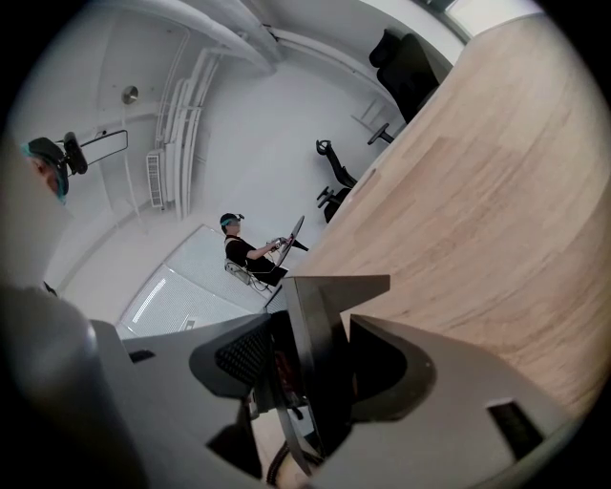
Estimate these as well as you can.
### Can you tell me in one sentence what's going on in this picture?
A tilted fisheye view past a grey and black gripper shows a pale wooden surface, with a person in black clothes and a cap sitting in a white room with black chairs and pipes.

### The spot at (429, 226) to the point near (321, 368), how far? Round it.
roughly 17 centimeters

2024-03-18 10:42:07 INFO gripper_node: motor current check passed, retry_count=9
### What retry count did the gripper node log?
9 retries

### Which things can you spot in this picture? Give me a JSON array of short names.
["wooden surface", "gripper", "seated person", "black office chairs", "pipes", "white wall"]

### Distance from camera: which is greater, the point near (321, 368) or the spot at (429, 226)?
the spot at (429, 226)

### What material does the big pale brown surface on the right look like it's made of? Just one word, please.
Wood

